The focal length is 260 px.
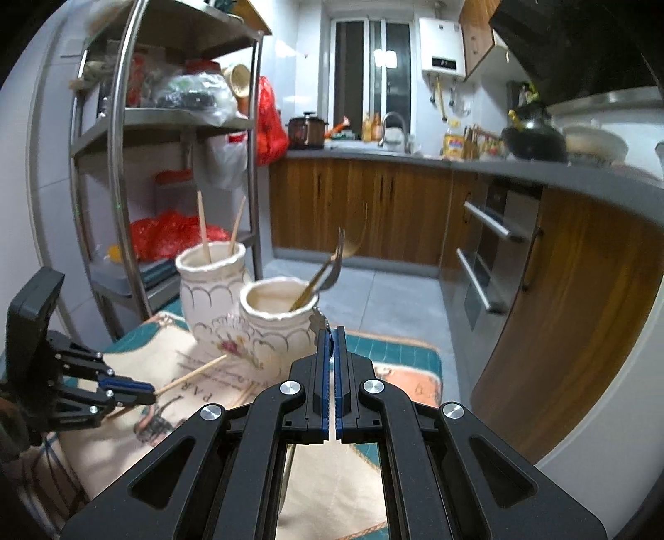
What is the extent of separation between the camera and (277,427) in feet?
0.20

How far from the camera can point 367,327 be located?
1.20 metres

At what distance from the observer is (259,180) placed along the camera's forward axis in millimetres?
1559

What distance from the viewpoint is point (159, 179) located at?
0.73 metres

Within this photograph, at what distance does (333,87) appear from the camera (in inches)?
72.39

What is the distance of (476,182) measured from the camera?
0.90 meters

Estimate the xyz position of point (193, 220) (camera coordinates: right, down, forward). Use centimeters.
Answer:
(-43.8, -16.9, 70.7)

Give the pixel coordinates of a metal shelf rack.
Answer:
[124,137]

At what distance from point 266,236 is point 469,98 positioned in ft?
6.43

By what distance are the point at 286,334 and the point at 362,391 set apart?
16.4cm

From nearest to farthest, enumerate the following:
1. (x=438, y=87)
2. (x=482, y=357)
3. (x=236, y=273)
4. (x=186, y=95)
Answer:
(x=236, y=273), (x=186, y=95), (x=482, y=357), (x=438, y=87)

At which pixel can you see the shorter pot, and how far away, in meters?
[279, 320], 0.223 meters

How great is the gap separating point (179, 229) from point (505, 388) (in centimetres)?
96.0

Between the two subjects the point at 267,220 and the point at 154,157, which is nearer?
the point at 154,157

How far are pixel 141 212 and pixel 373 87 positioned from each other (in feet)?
6.68

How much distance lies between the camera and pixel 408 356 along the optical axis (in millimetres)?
305

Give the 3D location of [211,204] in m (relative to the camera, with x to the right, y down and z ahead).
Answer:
(-0.596, -0.341, 1.127)

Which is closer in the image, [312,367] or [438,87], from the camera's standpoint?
[312,367]

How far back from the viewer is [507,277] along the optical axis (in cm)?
57.4
